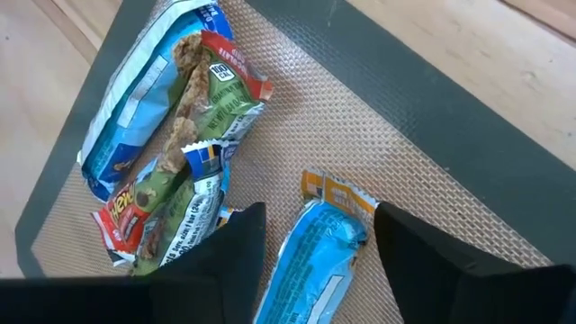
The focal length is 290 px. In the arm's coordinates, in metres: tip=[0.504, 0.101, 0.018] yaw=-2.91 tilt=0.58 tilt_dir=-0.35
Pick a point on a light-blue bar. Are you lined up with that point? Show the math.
Light-blue bar: pixel (310, 256)
Where the gripper would land: (320, 212)
Offset right in the picture ≈ -0.002 m
Offset up in the picture ≈ -0.016 m
Picture right, in the arm's axes = (cos(yaw), sin(yaw)) = (cos(-2.91), sin(-2.91)) = (-0.973, -0.230)
Picture up, in the arm's axes = (-sin(yaw), cos(yaw)) = (0.230, -0.973)
Move = offset right × picture right + offset up × picture up = -0.002 × (-0.973, -0.230) + (-0.016) × (0.230, -0.973) = (-0.002, 0.016) m
Target = tip + move = (0.504, 0.101) + (-0.002, 0.016) = (0.502, 0.117) m
Distance to move = √((-0.002)² + 0.016²) = 0.016 m
Lined up (within 0.02 m)? 0.016 < 0.02, so yes
